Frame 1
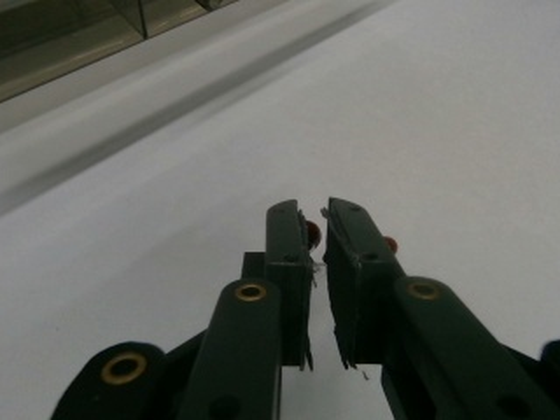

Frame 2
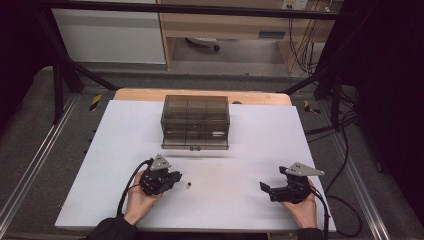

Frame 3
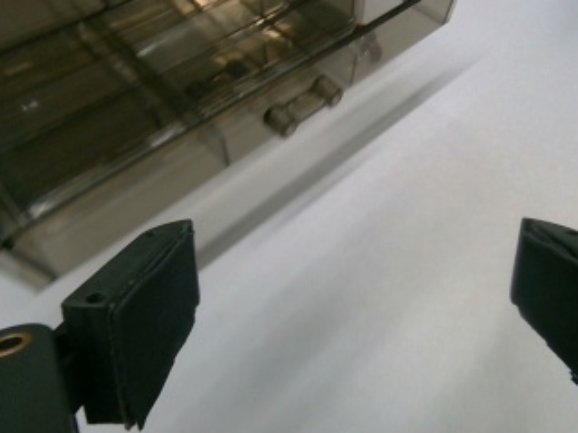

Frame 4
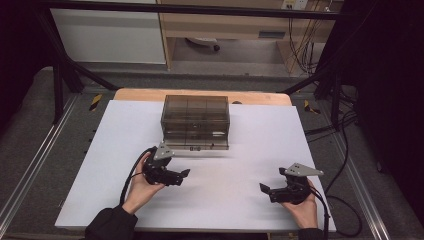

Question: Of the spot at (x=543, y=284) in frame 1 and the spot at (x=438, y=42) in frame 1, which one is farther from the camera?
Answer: spot at (x=438, y=42) in frame 1

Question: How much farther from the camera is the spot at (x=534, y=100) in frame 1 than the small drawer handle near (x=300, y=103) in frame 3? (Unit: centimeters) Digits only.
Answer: 4.6

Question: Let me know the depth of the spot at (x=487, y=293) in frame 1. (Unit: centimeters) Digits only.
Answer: 14.5

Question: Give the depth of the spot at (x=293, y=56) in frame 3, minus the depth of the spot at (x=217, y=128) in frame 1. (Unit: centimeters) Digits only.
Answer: 7.3

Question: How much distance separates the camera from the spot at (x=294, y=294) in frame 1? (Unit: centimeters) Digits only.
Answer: 8.0

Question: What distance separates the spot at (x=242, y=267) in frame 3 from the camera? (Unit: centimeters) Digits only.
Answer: 17.4

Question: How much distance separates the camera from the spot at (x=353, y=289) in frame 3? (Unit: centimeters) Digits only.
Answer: 16.6

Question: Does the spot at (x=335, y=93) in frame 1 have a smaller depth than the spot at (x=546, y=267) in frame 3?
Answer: No.

